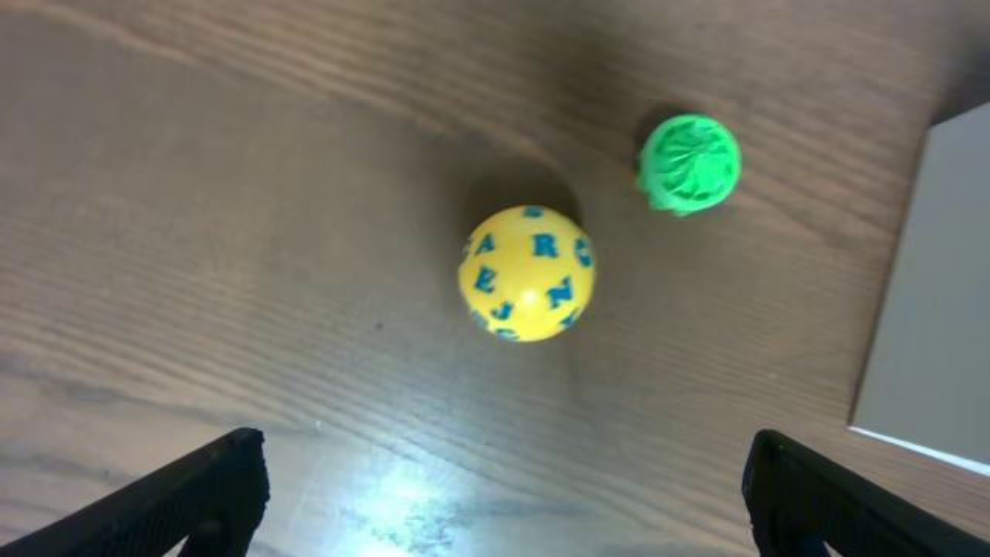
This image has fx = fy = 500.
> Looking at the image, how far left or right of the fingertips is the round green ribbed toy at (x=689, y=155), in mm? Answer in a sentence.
The lateral shift required before the jaws line up with the round green ribbed toy at (x=689, y=155) is 101 mm right.
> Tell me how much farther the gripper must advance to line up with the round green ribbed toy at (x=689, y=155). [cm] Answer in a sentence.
In the pointing direction, the distance still to close between the jaws and the round green ribbed toy at (x=689, y=155) is 19.7 cm.
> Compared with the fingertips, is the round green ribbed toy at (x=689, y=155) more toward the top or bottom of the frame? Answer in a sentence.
The round green ribbed toy at (x=689, y=155) is closer to the top edge than the fingertips.
